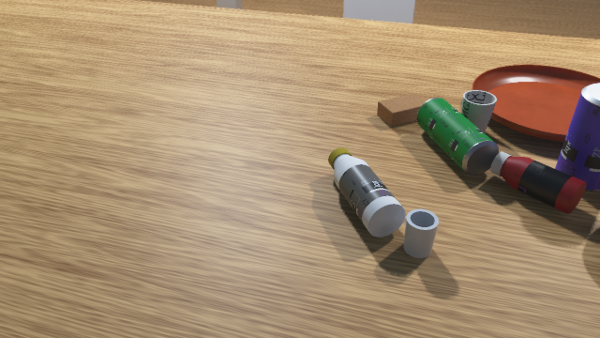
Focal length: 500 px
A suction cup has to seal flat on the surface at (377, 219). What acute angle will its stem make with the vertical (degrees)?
~89 degrees.
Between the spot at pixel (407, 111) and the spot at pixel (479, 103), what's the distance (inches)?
~4.2 inches.
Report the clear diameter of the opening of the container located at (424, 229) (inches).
~1.0 inches.
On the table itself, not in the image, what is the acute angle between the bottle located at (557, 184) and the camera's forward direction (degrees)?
~41 degrees.
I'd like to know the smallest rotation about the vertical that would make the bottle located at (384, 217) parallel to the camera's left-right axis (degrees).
~70 degrees.
